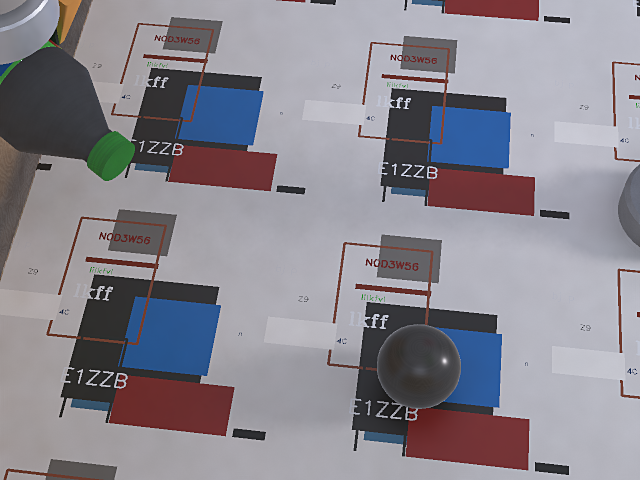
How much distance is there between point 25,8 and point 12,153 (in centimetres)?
41.6

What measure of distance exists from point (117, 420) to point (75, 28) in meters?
0.483

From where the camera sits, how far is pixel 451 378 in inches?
32.42

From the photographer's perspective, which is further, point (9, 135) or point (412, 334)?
point (412, 334)

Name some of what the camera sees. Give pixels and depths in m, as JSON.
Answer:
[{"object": "ball", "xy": [418, 366], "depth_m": 0.814}]

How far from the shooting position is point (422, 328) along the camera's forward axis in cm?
83.5

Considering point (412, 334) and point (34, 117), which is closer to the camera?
point (34, 117)

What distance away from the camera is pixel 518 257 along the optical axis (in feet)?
3.077

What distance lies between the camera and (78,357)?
0.893 meters

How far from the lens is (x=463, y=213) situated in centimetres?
96.4

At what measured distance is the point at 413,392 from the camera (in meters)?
0.819

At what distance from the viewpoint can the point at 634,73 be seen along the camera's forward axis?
3.438ft

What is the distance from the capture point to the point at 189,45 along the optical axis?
1.078 m

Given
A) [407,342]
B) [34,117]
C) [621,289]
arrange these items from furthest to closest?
1. [621,289]
2. [407,342]
3. [34,117]

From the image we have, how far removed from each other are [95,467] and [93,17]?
48.8 centimetres

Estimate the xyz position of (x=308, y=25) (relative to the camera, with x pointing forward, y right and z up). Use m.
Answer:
(1.090, -0.012, 0.219)

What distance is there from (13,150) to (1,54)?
15.76 inches

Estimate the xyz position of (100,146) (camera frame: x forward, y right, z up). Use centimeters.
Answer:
(66.9, -13.8, 5.9)
